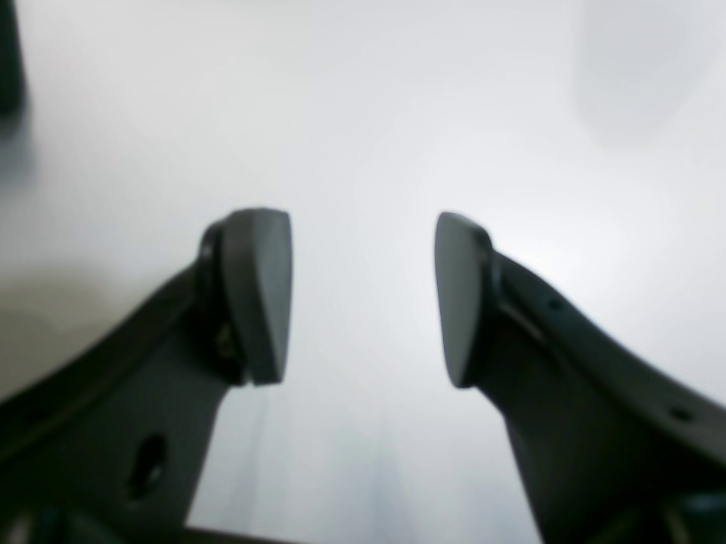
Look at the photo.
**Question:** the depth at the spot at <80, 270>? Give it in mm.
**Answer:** Approx. 161 millimeters

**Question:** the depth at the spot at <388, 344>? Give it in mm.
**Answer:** Approx. 195 millimeters

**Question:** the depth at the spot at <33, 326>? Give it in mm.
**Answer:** Approx. 153 millimeters

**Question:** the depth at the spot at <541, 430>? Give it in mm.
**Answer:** Approx. 71 millimeters

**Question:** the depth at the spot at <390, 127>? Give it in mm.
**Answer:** Approx. 213 millimeters

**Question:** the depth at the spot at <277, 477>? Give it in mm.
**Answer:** Approx. 170 millimeters

